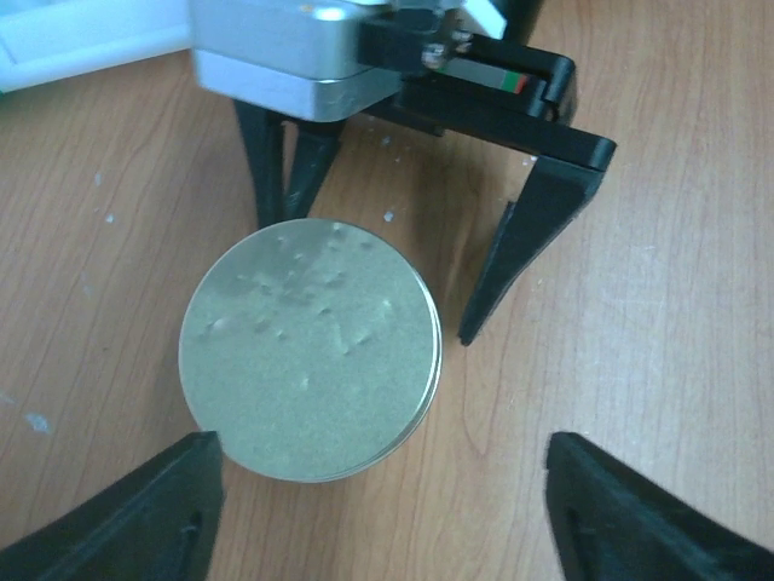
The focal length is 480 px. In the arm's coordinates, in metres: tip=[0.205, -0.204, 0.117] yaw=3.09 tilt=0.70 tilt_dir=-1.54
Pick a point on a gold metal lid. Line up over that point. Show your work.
Gold metal lid: pixel (310, 335)
Where the gripper would land: (396, 450)
Error right in the picture ≈ -0.027 m
Error up in the picture ≈ 0.034 m
Picture right, in the arm's axes = (cos(yaw), sin(yaw)) = (cos(3.09), sin(3.09)) = (-0.999, 0.052)
Picture up, in the arm's axes = (-sin(yaw), cos(yaw)) = (-0.052, -0.999)
Move = error right × picture right + error up × picture up = -0.027 × (-0.999, 0.052) + 0.034 × (-0.052, -0.999) = (0.025, -0.035) m
Target = tip + move = (0.205, -0.204) + (0.025, -0.035) = (0.230, -0.239) m
Distance to move = √(0.025² + (-0.035)²) = 0.043 m
Lined up before the move (within 0.02 m)? 0.043 ≥ 0.02, so no
